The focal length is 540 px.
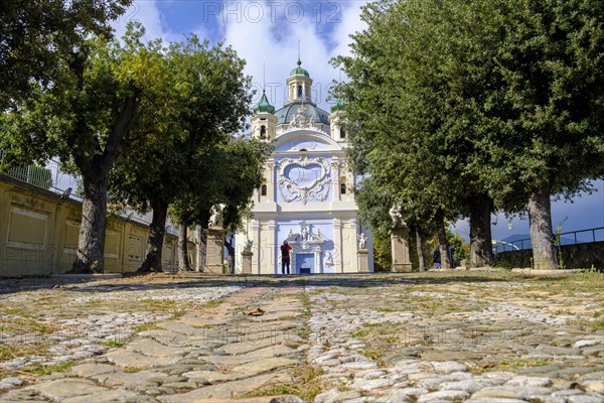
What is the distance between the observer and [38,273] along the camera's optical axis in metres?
18.7

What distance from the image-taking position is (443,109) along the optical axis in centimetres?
1548

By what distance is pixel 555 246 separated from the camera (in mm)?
19156

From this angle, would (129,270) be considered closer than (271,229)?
Yes

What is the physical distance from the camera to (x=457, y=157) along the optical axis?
1561cm

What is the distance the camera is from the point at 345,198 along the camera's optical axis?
5619cm

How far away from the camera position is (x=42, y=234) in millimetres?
19031

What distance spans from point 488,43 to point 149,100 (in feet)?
34.2

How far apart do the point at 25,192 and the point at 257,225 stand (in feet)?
125

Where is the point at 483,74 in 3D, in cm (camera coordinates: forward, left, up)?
(1463, -492, 345)

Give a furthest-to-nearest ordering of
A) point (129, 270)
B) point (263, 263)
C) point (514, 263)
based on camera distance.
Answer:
point (263, 263) → point (129, 270) → point (514, 263)

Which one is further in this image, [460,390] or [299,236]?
[299,236]

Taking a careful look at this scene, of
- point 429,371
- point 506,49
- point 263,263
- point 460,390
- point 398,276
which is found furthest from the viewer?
point 263,263

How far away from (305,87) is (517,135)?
57330mm

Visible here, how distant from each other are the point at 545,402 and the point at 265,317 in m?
3.81

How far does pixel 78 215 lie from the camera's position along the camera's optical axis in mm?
21875

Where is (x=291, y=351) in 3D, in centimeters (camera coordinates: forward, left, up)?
(362, 7, -100)

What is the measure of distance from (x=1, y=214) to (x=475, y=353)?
16.6 metres

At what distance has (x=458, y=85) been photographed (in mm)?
14891

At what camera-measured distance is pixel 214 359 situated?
346 cm

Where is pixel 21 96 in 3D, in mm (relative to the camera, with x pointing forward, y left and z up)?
(11969, 6210, 2330)

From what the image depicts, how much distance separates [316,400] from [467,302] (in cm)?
479

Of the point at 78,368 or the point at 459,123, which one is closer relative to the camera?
the point at 78,368
